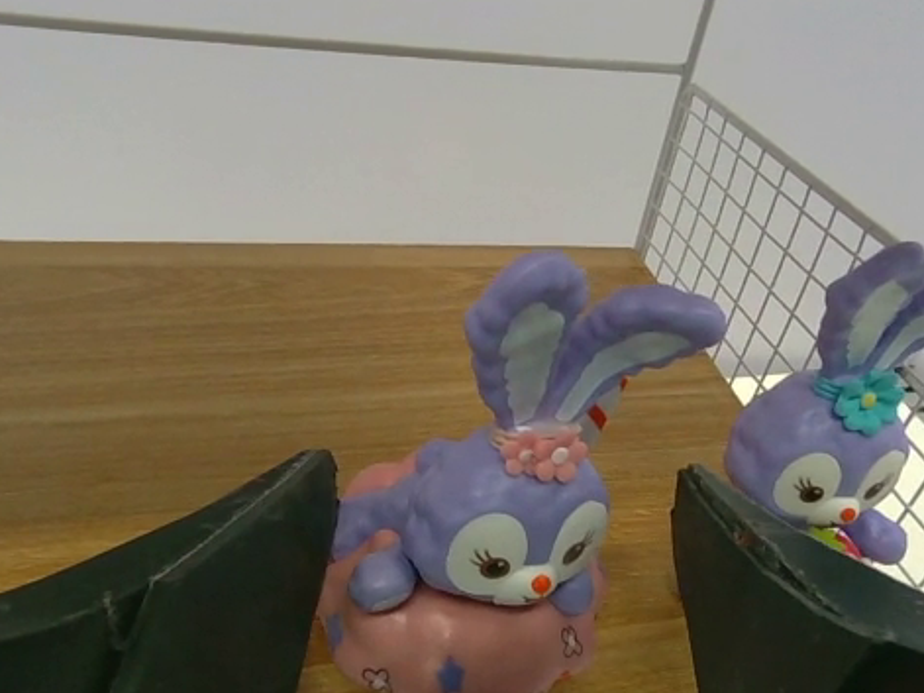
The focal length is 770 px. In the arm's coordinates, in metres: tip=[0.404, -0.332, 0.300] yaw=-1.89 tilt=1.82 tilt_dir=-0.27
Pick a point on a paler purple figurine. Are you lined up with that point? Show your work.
Paler purple figurine: pixel (463, 586)
Spot straight below the gripper: (475, 590)
Error right in the image: about -0.005 m
Error up in the image: about -0.030 m
Image right, in the arm's axes = (cos(yaw), sin(yaw)) = (cos(-1.89), sin(-1.89)) = (-0.314, -0.949)
Image up, in the arm's axes = (-sin(yaw), cos(yaw)) = (0.949, -0.314)
Move = error right * image right + error up * image up = -0.005 * (-0.314, -0.949) + (-0.030) * (0.949, -0.314) = (-0.027, 0.014) m
New position = tip + move = (0.404, -0.332) + (-0.027, 0.014) = (0.377, -0.318) m
Length of the move = sqrt((-0.027)^2 + 0.014^2) = 0.030 m
Lined up (within 0.02 m)? 0.030 >= 0.02, so no
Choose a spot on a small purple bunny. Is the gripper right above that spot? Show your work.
Small purple bunny: pixel (817, 446)
Spot straight below the gripper: (475, 590)
Error right in the image: about 0.058 m
Error up in the image: about 0.002 m
Image right, in the arm's axes = (cos(yaw), sin(yaw)) = (cos(-1.89), sin(-1.89)) = (-0.314, -0.949)
Image up, in the arm's axes = (-sin(yaw), cos(yaw)) = (0.949, -0.314)
Move = error right * image right + error up * image up = 0.058 * (-0.314, -0.949) + 0.002 * (0.949, -0.314) = (-0.016, -0.056) m
New position = tip + move = (0.404, -0.332) + (-0.016, -0.056) = (0.388, -0.388) m
Length of the move = sqrt((-0.016)^2 + (-0.056)^2) = 0.058 m
Lined up (within 0.02 m)? 0.058 >= 0.02, so no
